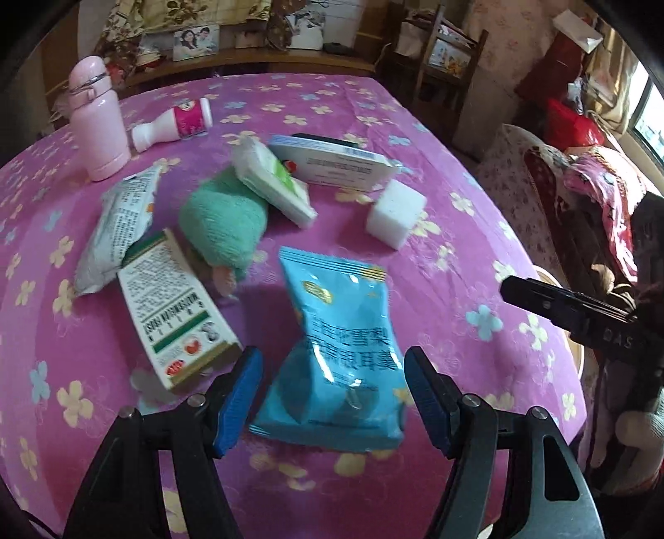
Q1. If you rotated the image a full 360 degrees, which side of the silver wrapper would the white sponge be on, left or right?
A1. right

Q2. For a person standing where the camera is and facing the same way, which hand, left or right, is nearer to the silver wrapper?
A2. left

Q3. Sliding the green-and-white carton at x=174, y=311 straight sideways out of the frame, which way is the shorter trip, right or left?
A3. left

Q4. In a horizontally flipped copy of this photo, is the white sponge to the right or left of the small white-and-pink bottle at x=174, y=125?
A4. left

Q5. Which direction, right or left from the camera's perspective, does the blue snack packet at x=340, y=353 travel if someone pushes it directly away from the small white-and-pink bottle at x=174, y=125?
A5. right

